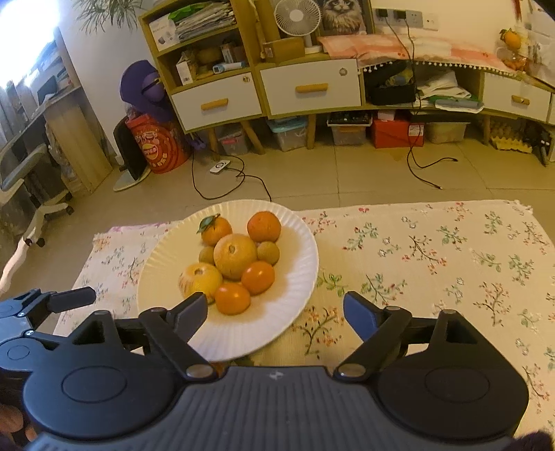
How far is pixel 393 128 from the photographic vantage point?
35.48 inches

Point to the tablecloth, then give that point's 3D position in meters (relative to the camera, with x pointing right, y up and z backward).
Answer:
[433,263], at (0.177, -0.031, -0.249)

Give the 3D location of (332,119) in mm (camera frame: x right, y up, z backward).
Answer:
(234, 470, -954)

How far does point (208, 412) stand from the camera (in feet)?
0.129

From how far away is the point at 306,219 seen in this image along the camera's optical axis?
0.340 m

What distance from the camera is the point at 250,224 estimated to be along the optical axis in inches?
11.37

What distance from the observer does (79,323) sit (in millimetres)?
296

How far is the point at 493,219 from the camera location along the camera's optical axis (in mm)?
264

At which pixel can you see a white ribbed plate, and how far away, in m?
(298,277), 0.250 m

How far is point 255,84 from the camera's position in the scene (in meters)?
0.856

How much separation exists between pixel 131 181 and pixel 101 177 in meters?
0.475

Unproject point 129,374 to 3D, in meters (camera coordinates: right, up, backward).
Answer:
(-0.033, -0.031, -0.045)

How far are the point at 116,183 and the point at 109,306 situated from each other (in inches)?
53.64

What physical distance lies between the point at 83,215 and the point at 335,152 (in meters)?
1.453

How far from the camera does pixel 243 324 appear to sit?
238 millimetres

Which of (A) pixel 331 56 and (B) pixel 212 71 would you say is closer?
(A) pixel 331 56

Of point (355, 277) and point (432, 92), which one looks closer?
point (355, 277)

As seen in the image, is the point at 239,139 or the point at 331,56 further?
the point at 239,139

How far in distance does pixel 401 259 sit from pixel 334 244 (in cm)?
8.1
